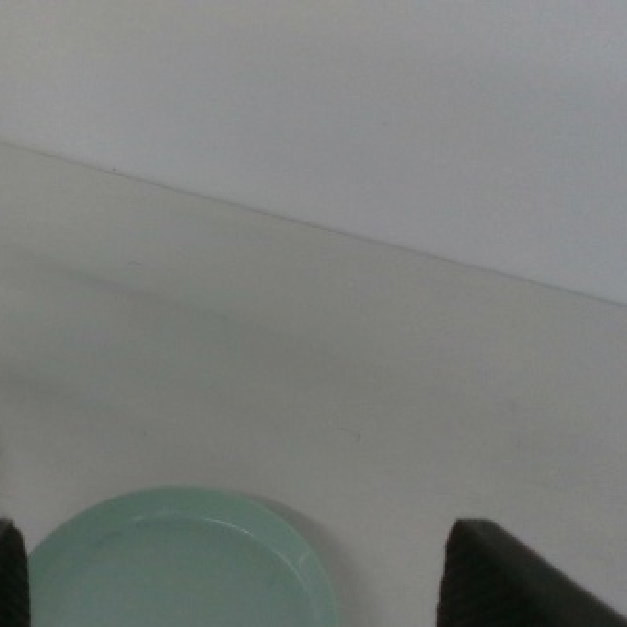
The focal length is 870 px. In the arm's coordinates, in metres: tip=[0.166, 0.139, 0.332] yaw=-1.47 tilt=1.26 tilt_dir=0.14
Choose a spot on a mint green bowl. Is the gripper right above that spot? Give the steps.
Mint green bowl: pixel (171, 595)
Where the gripper would land: below the picture
Error right in the picture ~ -0.055 m
Error up in the picture ~ 0.229 m
Picture right, in the arm's axes = (cos(yaw), sin(yaw)) = (cos(-1.47), sin(-1.47)) = (0.101, -0.995)
Picture up, in the arm's axes = (-sin(yaw), cos(yaw)) = (0.995, 0.101)
Move = error right * picture right + error up * picture up = -0.055 * (0.101, -0.995) + 0.229 * (0.995, 0.101) = (0.222, 0.078) m
New position = tip + move = (0.166, 0.139) + (0.222, 0.078) = (0.388, 0.217) m
Distance to move = sqrt(0.222**2 + 0.078**2) = 0.235 m
Lined up (within 0.02 m)? 0.235 >= 0.02, so no
